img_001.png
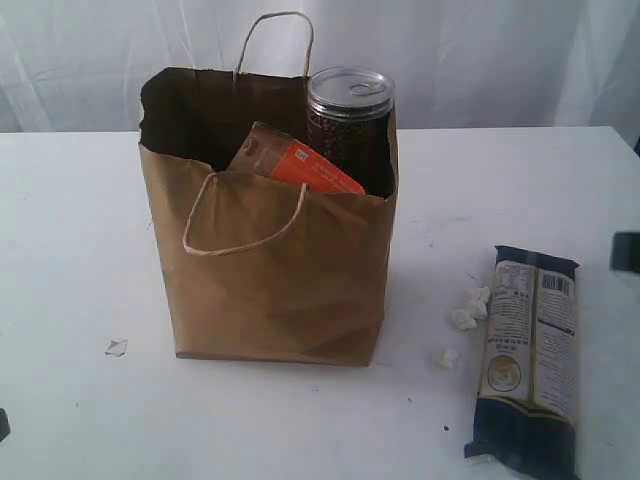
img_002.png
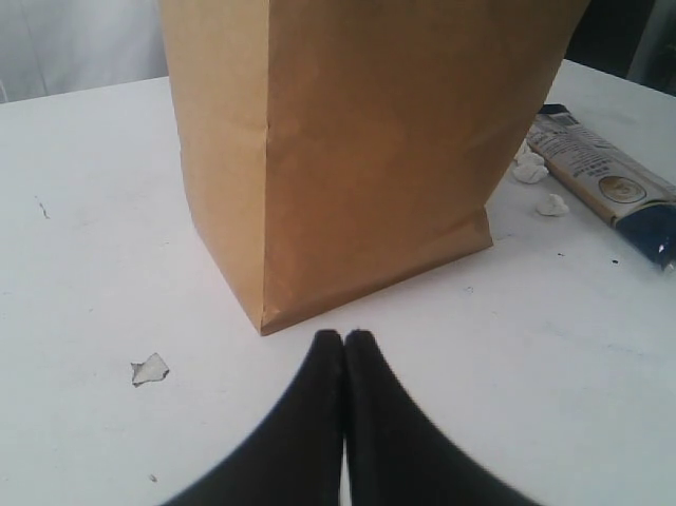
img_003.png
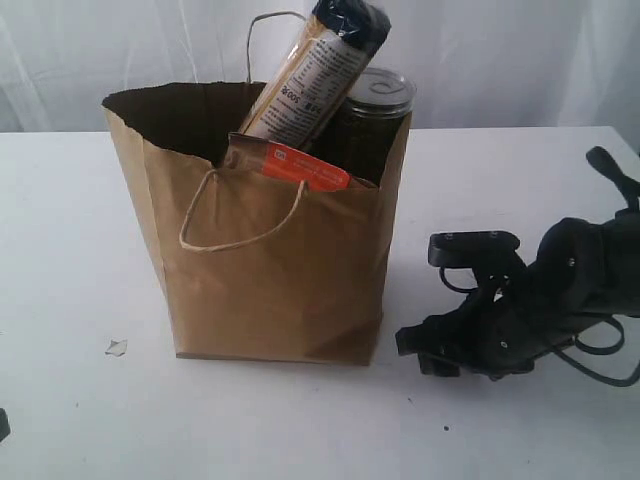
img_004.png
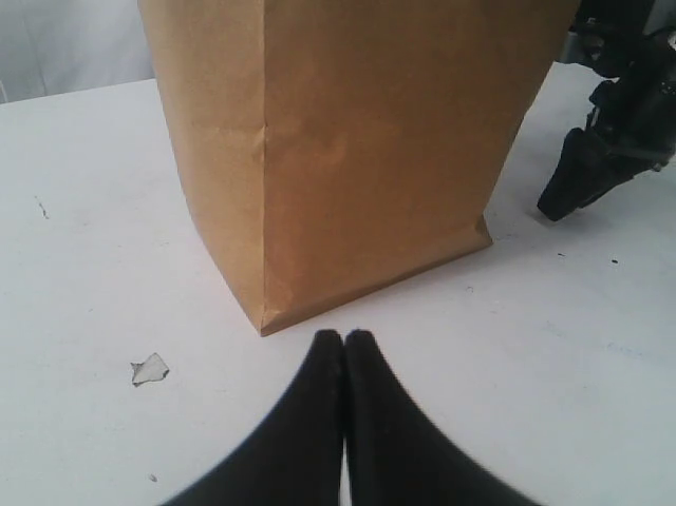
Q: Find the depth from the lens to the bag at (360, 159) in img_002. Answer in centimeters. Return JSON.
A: {"result_cm": 27.9}
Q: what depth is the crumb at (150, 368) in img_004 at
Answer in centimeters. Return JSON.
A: {"result_cm": 30.7}
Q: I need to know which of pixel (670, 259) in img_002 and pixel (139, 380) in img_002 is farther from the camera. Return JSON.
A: {"result": "pixel (670, 259) in img_002"}
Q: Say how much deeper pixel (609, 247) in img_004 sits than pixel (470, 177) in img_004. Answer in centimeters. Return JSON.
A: {"result_cm": 7.9}
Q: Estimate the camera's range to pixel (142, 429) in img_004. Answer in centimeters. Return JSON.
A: {"result_cm": 27.4}
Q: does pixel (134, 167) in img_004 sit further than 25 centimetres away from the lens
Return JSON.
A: {"result": true}
